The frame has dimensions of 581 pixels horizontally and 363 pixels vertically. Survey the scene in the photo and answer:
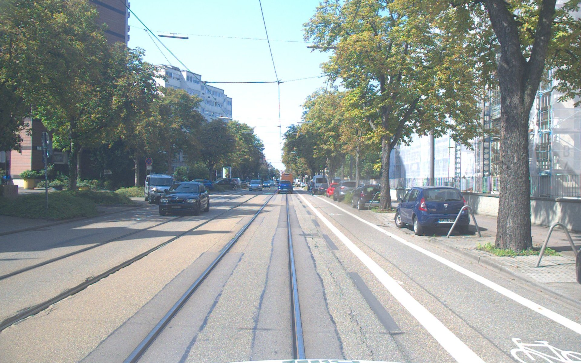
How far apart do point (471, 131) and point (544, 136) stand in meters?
8.54

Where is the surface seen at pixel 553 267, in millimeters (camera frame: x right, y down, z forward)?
(4827, 1585, 9144)

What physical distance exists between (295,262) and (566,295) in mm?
4538

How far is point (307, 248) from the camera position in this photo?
38.2 feet

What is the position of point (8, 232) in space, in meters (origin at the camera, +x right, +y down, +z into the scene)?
(-8.69, 1.56, 14.82)

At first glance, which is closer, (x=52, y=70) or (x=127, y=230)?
(x=127, y=230)

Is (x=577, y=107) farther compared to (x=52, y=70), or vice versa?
(x=52, y=70)

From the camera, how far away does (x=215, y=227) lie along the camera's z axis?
16.5 meters

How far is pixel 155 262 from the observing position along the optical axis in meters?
9.35

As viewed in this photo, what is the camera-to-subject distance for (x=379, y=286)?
739 cm

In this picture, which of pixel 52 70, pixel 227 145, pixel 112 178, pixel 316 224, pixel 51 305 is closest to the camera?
pixel 51 305

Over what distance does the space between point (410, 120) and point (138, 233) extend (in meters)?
16.4

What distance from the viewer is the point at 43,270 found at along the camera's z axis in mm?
8422

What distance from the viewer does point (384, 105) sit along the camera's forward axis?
2350 centimetres

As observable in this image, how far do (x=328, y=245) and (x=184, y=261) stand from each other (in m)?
4.18

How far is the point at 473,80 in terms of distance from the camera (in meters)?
21.0

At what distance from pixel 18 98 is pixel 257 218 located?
1046 centimetres

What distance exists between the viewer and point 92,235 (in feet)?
46.2

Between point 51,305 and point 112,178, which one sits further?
point 112,178

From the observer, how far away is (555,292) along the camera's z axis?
7.55 m

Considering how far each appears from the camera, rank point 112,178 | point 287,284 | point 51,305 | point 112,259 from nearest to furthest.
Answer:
point 51,305 < point 287,284 < point 112,259 < point 112,178

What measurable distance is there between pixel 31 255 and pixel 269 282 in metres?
5.72

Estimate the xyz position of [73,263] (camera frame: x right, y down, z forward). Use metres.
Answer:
(-4.15, 1.51, 9.12)
